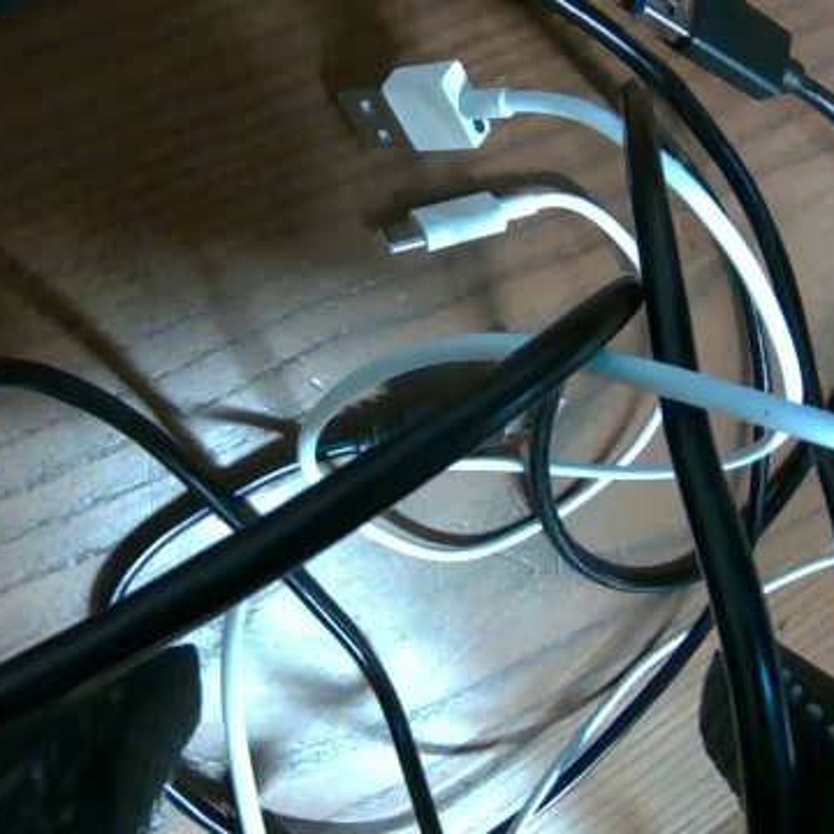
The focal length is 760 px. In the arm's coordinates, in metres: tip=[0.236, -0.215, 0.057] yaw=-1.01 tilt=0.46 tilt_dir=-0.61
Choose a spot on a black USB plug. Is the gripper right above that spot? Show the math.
Black USB plug: pixel (730, 38)
Where the gripper would land: (312, 499)
Gap right in the image ≈ 0.086 m
Gap up in the image ≈ 0.091 m
Image right, in the arm's axes = (cos(yaw), sin(yaw)) = (cos(-1.01), sin(-1.01)) = (0.532, -0.847)
Image up, in the arm's axes = (-sin(yaw), cos(yaw)) = (0.847, 0.532)
Move = gap right × image right + gap up × image up = 0.086 × (0.532, -0.847) + 0.091 × (0.847, 0.532) = (0.123, -0.024) m
Target = tip + move = (0.236, -0.215) + (0.123, -0.024) = (0.359, -0.239) m
Length of the move = √(0.123² + (-0.024)²) = 0.125 m
Lined up (within 0.02 m)? 0.125 ≥ 0.02, so no
